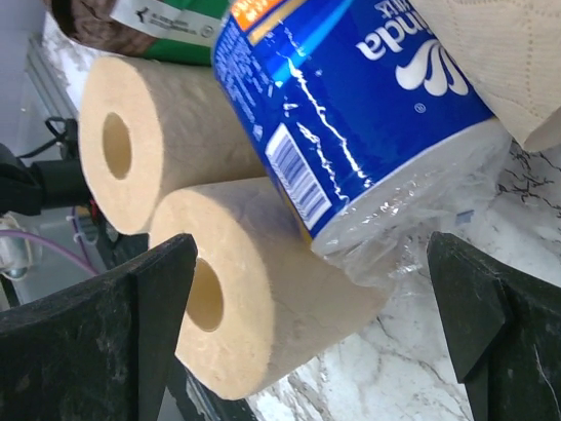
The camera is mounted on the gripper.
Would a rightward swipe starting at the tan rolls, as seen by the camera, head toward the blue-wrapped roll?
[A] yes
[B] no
[A]

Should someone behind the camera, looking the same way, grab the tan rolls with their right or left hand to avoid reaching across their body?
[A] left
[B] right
[A]

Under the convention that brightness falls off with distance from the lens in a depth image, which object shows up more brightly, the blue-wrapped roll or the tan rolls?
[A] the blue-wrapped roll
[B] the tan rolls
[A]

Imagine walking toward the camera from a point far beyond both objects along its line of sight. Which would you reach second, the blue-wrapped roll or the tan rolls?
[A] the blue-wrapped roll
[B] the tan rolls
[A]

